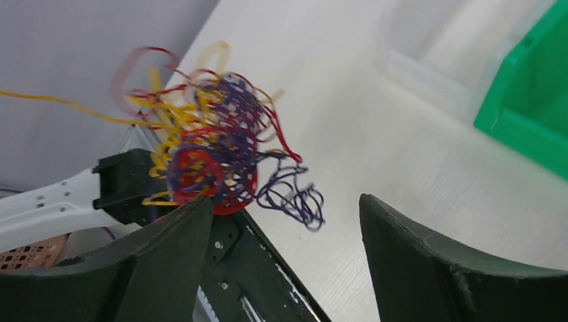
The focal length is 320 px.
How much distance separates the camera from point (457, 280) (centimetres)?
6.3 centimetres
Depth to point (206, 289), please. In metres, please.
0.436 metres
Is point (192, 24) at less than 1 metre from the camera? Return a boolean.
true
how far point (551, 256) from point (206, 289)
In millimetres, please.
381 millimetres
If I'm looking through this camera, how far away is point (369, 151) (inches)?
14.0 inches
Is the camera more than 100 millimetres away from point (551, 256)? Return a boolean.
true
